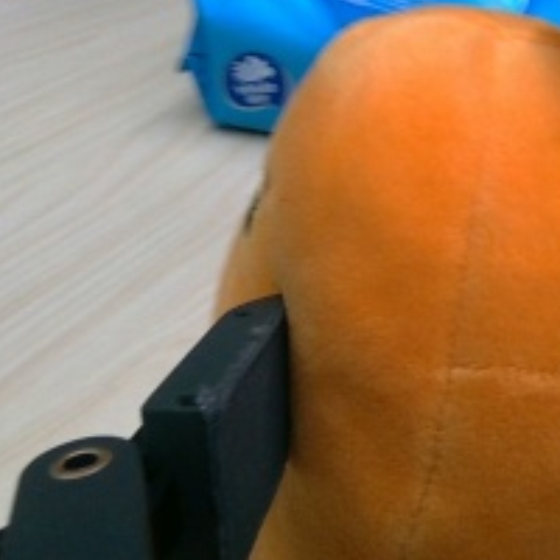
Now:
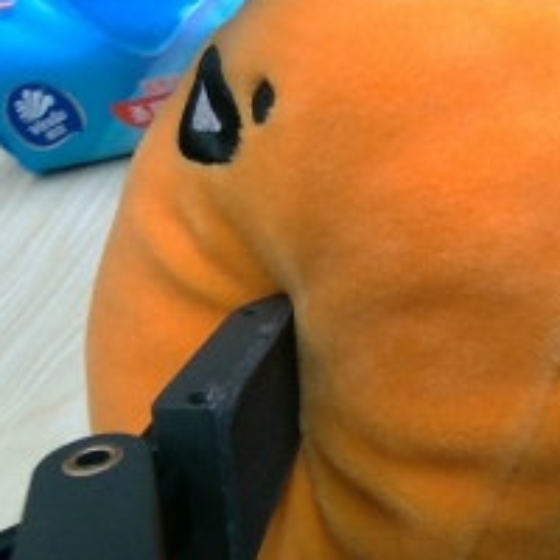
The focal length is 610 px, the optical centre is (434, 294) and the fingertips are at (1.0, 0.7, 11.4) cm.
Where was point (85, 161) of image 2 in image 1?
[267, 130]
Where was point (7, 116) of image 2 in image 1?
[223, 69]
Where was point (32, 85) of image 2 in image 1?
[260, 54]
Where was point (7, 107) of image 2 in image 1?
[226, 63]
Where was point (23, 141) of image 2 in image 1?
[224, 94]
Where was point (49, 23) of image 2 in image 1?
[300, 11]
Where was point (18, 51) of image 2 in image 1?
[263, 23]
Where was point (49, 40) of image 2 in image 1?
[294, 25]
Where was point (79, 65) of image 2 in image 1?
[309, 54]
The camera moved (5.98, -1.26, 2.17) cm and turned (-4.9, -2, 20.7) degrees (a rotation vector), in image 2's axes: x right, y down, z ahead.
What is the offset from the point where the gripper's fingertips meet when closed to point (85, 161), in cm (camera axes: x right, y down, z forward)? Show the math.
Same point in image 1: (267, 130)
Lens distortion: small
Corrected for the turn = (267, 130) rotated by (4.9, 2, -20.7) degrees = (229, 143)
Shift in x = 229 - 85 = 144 px
Pixels from centre = 229 - 434 = -205 px
Depth = (focal length * move right - pixels from centre * move ahead) / shift = (610 * 5.98 - (-205) * 2.17) / 144 = (3647.8 - (-444.85)) / 144 = 4092.65 / 144 = 28.4 cm
Right of the camera ~ -16.4 cm
Down from the camera ~ -6.3 cm
From the fingertips = (right, down, depth) - fingertips = (-16.4, -6.3, 28.4) - (1.0, 0.7, 11.4) = (-17.4, -7.0, 17.0) cm
Between the fingers? no
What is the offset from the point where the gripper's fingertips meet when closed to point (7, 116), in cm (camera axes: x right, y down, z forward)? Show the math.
Same point in image 1: (223, 69)
Lens distortion: small
Corrected for the turn = (223, 69) rotated by (4.9, 2, -20.7) degrees = (164, 101)
Shift in x = 164 - 7 = 157 px
Pixels from centre = 164 - 434 = -270 px
Depth = (focal length * move right - pixels from centre * move ahead) / shift = (610 * 5.98 - (-270) * 2.17) / 157 = (3647.8 - (-585.9)) / 157 = 4233.7 / 157 = 27.0 cm
Right of the camera ~ -19.1 cm
Down from the camera ~ -8.0 cm
From the fingertips = (right, down, depth) - fingertips = (-19.1, -8.0, 27.0) - (1.0, 0.7, 11.4) = (-20.1, -8.7, 15.6) cm
Between the fingers? no
